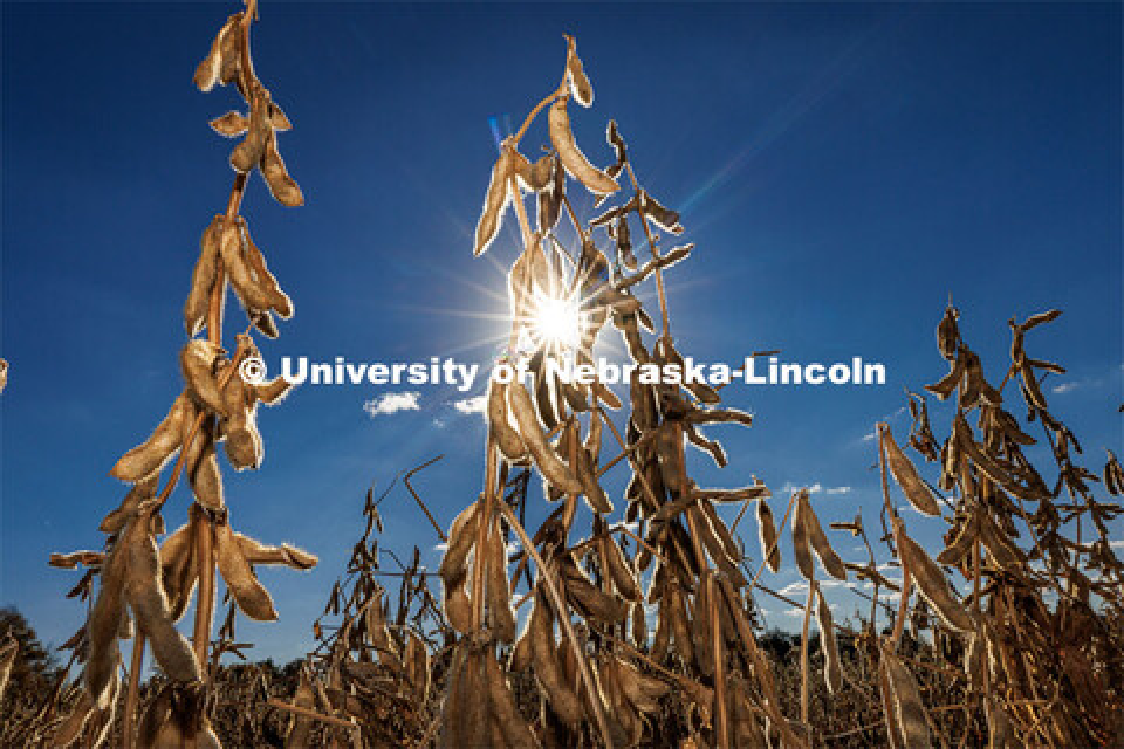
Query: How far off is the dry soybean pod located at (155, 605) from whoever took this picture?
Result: The camera is 291 mm from the dry soybean pod located at (155, 605).
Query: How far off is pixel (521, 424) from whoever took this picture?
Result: The camera is 338 mm from pixel (521, 424).
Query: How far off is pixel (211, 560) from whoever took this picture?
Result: The camera is 323 mm from pixel (211, 560).
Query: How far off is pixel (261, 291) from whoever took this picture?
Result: The camera is 357 mm from pixel (261, 291).
